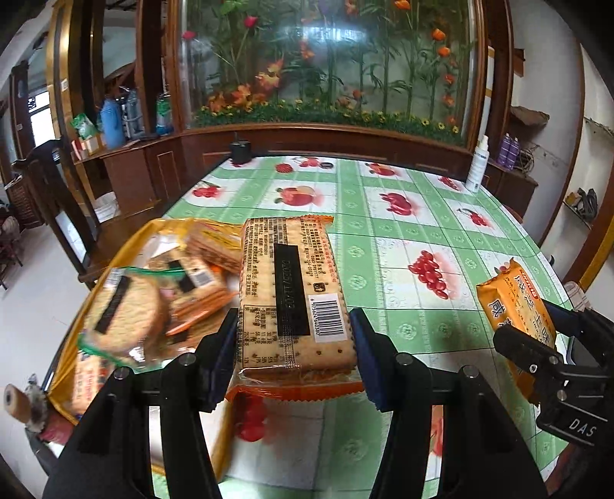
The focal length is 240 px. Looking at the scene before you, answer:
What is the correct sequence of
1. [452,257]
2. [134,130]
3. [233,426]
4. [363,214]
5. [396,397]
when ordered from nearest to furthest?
1. [396,397]
2. [233,426]
3. [452,257]
4. [363,214]
5. [134,130]

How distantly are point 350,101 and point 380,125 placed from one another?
0.21 metres

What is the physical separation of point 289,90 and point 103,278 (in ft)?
4.18

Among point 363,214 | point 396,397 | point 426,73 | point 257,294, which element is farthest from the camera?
point 426,73

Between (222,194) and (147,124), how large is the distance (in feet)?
4.06

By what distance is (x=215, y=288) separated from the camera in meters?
0.19

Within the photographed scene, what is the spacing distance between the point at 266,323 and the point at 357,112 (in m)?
1.34

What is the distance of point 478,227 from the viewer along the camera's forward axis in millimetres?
385

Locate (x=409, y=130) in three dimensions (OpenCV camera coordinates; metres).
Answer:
(0.654, -0.695, 1.114)

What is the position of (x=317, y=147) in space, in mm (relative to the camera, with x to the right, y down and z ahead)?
(123, -571, 1211)

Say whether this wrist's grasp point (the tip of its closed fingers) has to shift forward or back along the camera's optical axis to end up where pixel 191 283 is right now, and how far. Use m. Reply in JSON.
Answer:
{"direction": "forward", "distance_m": 0.064}

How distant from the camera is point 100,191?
4.803 feet

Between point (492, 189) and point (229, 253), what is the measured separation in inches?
62.40

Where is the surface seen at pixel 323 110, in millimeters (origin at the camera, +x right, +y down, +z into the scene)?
(156, -782, 1139)

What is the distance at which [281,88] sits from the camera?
41.84 inches

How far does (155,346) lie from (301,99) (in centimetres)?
134.5

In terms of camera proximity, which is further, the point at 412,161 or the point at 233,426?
the point at 412,161

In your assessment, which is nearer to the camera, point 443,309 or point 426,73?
point 443,309

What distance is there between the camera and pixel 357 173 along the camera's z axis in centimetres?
55.2

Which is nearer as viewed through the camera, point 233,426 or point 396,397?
point 396,397

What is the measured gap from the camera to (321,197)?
0.45 meters

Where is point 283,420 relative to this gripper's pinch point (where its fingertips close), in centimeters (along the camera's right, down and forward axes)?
(-0.9, 10.6, 3.0)

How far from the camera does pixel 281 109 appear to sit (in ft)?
3.77

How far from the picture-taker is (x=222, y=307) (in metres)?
0.20

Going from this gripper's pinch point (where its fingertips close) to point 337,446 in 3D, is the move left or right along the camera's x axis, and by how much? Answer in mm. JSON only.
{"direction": "right", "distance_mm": 35}

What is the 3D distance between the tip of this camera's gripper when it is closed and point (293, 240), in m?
0.04

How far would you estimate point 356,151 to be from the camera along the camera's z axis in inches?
47.23
